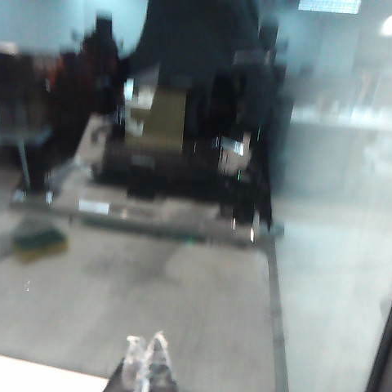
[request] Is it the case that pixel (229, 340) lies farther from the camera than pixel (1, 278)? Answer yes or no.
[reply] no
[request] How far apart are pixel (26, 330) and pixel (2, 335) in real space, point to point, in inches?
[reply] 1.4
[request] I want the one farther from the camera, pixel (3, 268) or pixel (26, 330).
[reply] pixel (3, 268)
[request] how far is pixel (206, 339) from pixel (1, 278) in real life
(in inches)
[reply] 16.4
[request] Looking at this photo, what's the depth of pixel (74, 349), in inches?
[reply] 22.3
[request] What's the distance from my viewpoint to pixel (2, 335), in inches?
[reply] 22.7
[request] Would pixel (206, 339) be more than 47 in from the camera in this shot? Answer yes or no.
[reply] no
